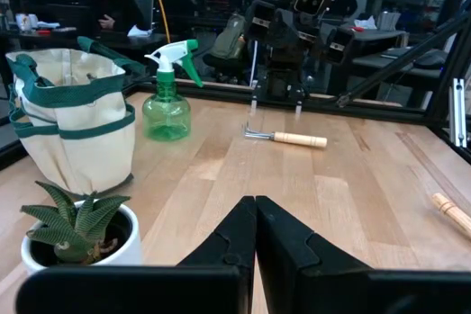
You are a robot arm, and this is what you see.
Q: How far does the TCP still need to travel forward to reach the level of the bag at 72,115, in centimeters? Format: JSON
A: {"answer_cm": 15.9}
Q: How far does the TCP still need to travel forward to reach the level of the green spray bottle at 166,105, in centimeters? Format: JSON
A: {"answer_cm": 40.0}
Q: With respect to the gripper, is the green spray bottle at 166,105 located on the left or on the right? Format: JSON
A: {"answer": "left"}
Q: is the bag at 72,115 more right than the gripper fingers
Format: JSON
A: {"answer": false}
